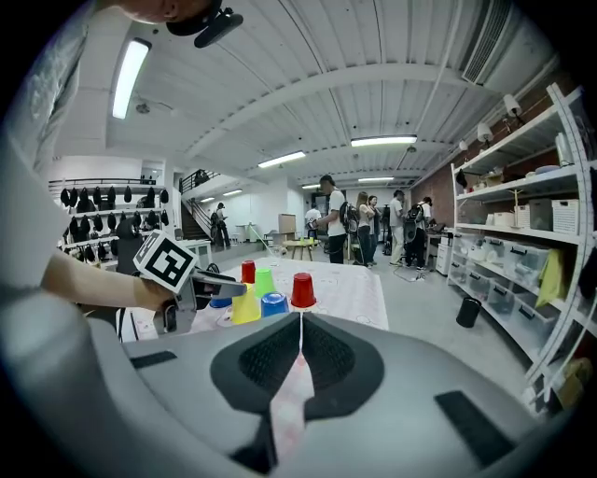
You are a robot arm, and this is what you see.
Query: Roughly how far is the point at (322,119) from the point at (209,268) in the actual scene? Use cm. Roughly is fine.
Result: 327
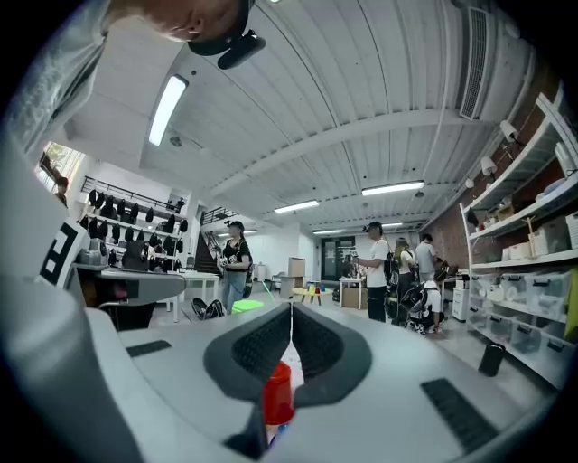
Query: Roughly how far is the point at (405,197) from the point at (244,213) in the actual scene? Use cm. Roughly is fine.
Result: 483
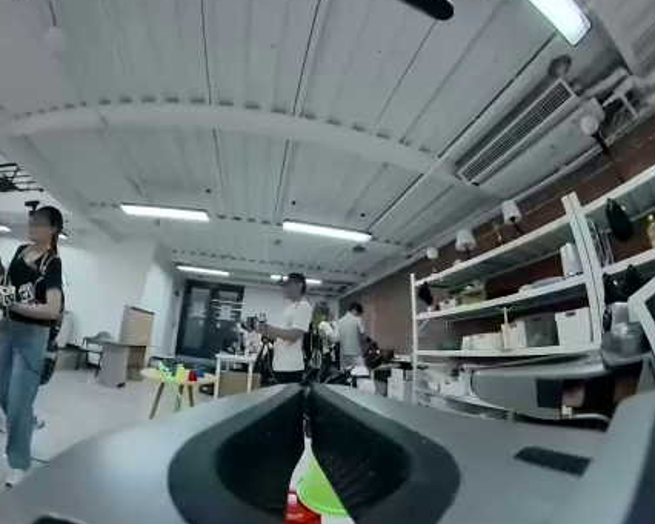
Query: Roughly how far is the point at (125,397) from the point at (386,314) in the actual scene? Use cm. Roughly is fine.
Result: 467
